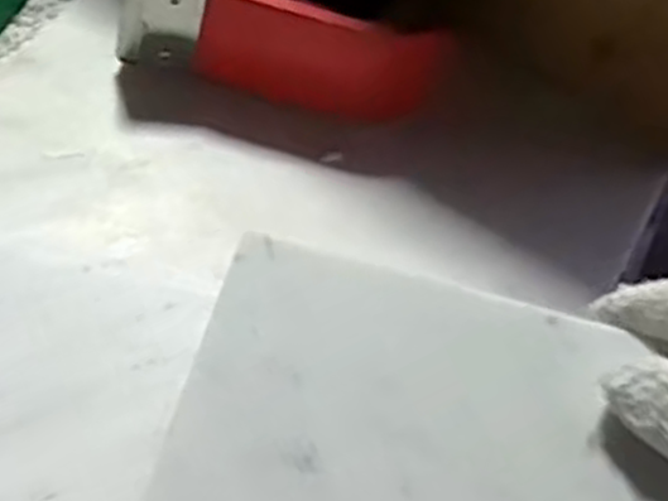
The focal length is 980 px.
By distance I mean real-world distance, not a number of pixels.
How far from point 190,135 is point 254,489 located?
225 millimetres

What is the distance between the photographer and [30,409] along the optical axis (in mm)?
323

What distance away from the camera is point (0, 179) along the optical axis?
42.6cm

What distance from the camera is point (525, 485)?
0.963 feet

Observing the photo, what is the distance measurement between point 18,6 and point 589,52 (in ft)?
0.966

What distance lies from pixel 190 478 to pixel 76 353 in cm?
7.3

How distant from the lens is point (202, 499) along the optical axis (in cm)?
29.0

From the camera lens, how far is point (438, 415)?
0.302m

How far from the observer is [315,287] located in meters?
0.323

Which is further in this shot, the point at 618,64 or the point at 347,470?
the point at 618,64

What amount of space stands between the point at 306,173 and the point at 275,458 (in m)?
0.200

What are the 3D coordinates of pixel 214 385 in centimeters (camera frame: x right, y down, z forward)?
(-3.8, 4.2, 30.6)

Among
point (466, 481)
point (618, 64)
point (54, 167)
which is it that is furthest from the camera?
point (618, 64)

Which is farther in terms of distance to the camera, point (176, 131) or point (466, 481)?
point (176, 131)

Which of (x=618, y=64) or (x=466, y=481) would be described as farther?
(x=618, y=64)

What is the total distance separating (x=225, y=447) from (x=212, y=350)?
32 mm

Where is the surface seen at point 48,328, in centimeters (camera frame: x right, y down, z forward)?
(-10.2, 2.8, 34.1)

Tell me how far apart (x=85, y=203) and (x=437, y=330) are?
7.47 inches

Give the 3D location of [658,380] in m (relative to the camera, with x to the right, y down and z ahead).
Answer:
(0.090, 0.036, 0.289)

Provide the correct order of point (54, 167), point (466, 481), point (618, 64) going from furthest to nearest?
1. point (618, 64)
2. point (54, 167)
3. point (466, 481)

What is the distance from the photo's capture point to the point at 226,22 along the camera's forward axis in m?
0.456

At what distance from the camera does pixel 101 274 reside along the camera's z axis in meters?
0.357

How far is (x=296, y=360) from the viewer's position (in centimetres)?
31.1
